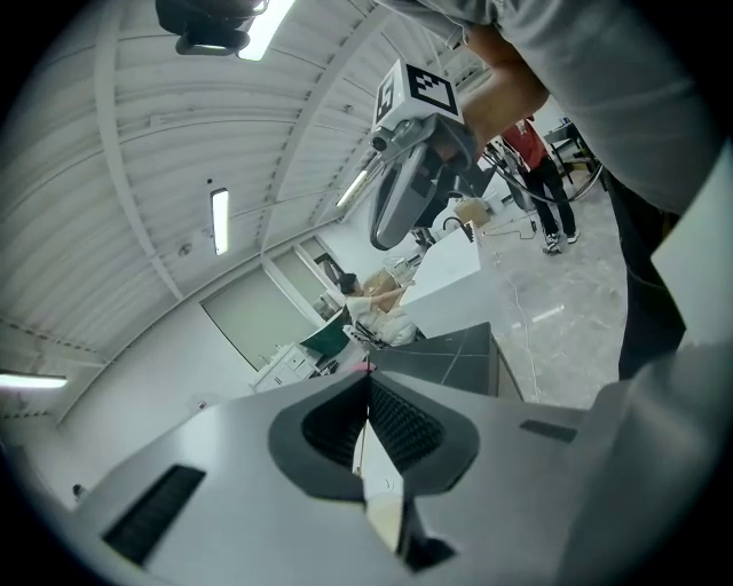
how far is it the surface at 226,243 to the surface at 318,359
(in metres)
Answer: About 2.656 metres.
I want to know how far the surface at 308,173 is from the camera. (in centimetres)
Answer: 261.2 centimetres or so.
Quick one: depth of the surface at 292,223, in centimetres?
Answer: 380.1 centimetres, roughly.
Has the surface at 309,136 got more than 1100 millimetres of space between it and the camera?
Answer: yes
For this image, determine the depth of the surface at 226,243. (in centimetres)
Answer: The surface at 226,243 sits about 195.8 centimetres away.
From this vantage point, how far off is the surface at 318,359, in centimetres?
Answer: Roughly 329.9 centimetres.
